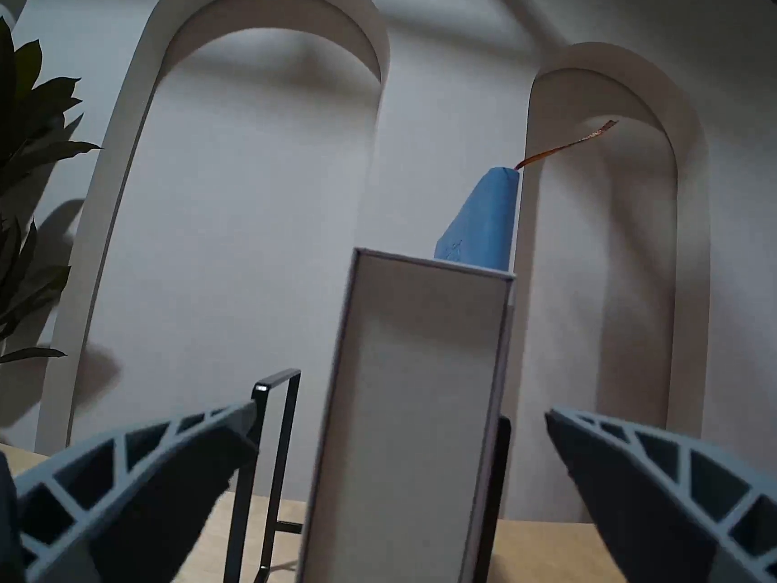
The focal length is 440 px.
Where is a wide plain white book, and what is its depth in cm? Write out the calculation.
Pixel: (393, 519)
Opposite edges: (312, 489), (482, 516)
Apparent span = sqrt((482 - 312)^2 + (516 - 489)^2) = 172 px
True span: about 4.7 cm
Distance from the camera = focal length * true span / apparent span = 440 * 4.7 / 172 = 12.0 cm
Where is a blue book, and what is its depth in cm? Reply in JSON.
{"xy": [478, 238], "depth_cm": 18.6}
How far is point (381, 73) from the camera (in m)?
1.550
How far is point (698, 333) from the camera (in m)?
1.528
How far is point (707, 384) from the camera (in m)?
1.452
